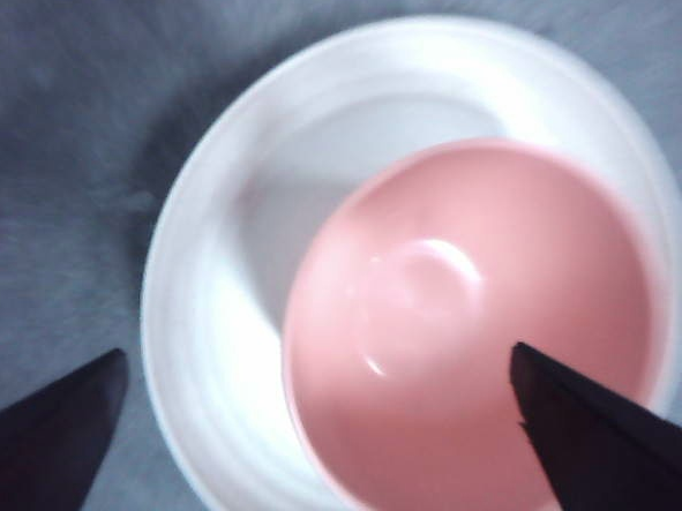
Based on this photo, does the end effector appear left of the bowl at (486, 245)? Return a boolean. True
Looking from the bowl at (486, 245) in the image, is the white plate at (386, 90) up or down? Up
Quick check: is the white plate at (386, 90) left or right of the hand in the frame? Right
